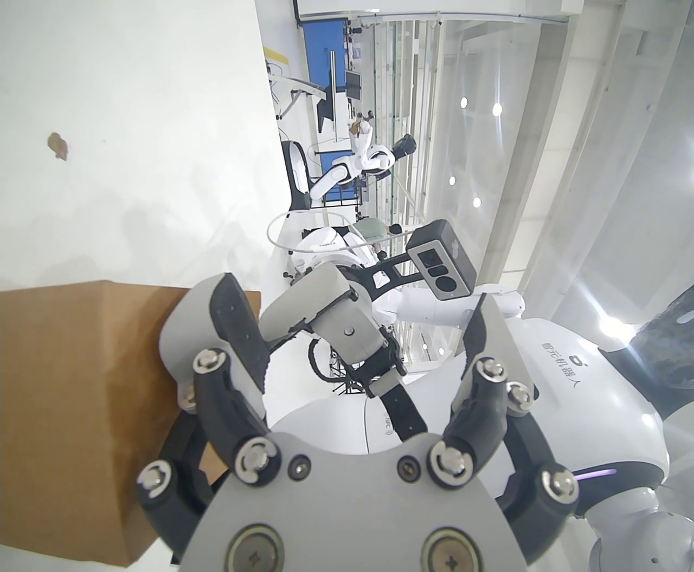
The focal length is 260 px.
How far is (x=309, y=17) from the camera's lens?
3870 millimetres

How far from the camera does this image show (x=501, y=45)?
13.653 feet

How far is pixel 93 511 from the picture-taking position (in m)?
0.063

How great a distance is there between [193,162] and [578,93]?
549.5cm

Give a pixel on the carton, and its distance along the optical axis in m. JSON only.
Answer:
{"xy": [82, 407], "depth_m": 0.061}

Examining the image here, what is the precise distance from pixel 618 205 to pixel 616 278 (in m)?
1.121

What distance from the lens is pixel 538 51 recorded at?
3746 mm

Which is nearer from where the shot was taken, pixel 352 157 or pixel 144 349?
pixel 144 349

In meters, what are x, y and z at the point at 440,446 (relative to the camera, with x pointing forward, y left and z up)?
(0.061, -0.021, -0.039)

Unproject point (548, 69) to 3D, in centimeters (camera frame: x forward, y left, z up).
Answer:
(370.7, -305.4, 341.8)

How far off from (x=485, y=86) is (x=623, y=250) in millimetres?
3838

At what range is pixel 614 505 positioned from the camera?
0.932 ft

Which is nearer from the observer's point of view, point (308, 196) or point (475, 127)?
point (308, 196)

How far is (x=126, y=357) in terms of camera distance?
2.74 inches

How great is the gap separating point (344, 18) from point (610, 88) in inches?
163.17

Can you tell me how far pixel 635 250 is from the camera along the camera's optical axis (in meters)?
3.414

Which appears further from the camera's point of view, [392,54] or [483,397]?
[392,54]

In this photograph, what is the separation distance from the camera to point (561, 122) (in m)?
3.775
